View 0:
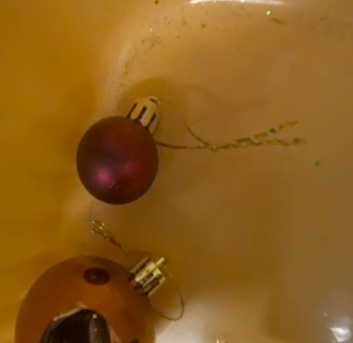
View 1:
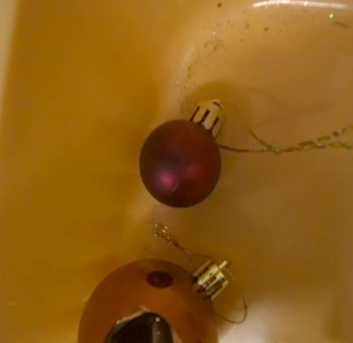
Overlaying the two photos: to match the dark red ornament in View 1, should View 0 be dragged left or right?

right

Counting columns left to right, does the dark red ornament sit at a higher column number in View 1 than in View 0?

yes

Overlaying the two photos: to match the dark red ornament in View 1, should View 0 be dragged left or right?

right

